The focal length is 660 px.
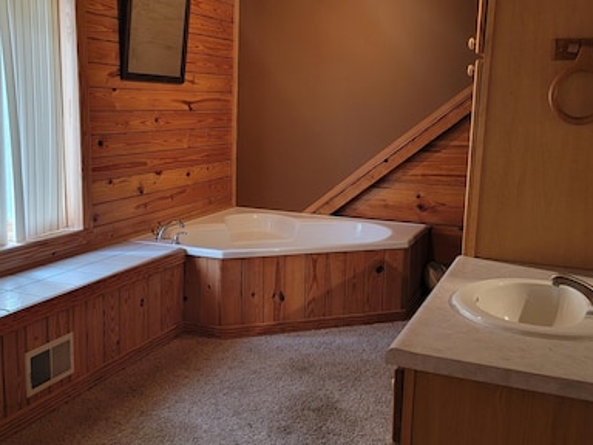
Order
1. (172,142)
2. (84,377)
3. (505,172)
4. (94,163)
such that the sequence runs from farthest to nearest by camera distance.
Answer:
(172,142), (94,163), (84,377), (505,172)

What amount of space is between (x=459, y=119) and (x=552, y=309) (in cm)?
239

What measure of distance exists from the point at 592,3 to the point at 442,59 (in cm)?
224

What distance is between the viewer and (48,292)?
8.68ft

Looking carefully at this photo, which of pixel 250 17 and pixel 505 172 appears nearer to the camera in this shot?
pixel 505 172

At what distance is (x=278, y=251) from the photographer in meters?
3.58

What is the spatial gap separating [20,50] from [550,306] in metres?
2.43

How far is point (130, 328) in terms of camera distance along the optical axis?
10.3 feet

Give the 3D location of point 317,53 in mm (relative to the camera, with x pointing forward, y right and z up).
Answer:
(4576, 140, 1161)

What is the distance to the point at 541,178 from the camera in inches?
85.6

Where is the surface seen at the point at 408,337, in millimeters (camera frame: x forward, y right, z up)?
(1578, 261, -270)

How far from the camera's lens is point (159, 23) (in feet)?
12.4

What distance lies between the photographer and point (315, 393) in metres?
2.87

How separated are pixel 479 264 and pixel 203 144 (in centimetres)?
264

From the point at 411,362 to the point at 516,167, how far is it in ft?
3.18

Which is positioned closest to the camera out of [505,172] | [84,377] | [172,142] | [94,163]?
[505,172]

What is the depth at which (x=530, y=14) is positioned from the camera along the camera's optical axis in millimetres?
2133

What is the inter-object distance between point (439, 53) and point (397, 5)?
0.42 m

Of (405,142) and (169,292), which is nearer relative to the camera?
(169,292)

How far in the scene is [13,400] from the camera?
2.45 meters

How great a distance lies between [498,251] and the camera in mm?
2272

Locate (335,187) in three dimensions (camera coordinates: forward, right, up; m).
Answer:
(4.64, 0.27, 0.24)

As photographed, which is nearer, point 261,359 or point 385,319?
point 261,359
